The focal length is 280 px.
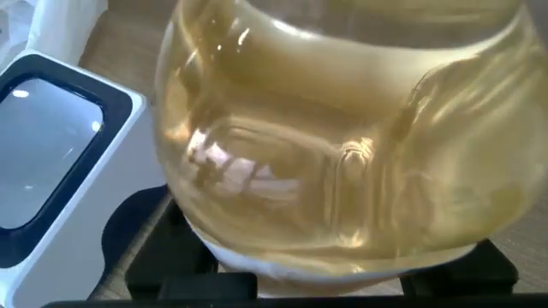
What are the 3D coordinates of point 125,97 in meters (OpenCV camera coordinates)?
(-0.068, -0.026, 0.130)

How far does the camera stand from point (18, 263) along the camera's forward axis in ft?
0.35

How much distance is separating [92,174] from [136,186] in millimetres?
30

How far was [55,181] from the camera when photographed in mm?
119

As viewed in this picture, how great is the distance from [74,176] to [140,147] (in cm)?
3.2

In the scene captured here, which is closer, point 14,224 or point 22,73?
point 14,224

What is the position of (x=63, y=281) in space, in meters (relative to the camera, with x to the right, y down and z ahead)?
(-0.097, 0.060, 0.129)

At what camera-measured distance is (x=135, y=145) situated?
0.450 feet

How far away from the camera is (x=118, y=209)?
0.471 ft

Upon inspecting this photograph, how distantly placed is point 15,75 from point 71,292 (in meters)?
0.11

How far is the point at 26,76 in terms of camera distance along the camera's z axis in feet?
0.46

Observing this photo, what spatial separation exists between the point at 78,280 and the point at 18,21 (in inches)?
10.52

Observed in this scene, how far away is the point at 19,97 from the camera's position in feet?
0.45

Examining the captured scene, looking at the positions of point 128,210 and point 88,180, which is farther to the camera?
point 128,210

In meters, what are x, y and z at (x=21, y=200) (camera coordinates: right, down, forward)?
(-0.105, 0.020, 0.116)

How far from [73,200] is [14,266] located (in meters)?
0.03

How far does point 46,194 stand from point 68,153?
0.02m

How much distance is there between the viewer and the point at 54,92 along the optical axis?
0.14 m

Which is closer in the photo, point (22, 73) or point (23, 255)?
point (23, 255)

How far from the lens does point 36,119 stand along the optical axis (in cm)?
13.1

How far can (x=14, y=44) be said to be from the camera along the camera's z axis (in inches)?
9.79
